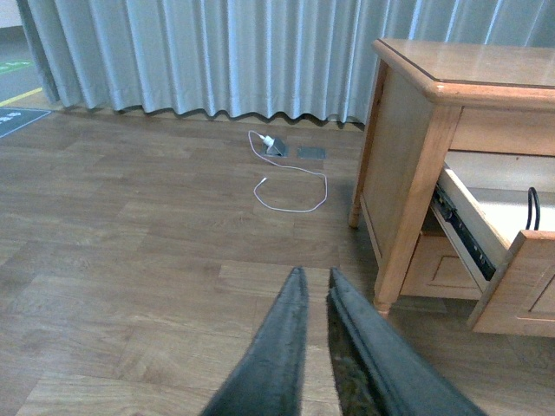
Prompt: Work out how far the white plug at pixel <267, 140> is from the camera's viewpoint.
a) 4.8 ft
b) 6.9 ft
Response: a

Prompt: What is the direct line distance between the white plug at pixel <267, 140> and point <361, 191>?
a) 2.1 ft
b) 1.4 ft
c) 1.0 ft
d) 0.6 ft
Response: a

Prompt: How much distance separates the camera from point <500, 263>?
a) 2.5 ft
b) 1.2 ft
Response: b

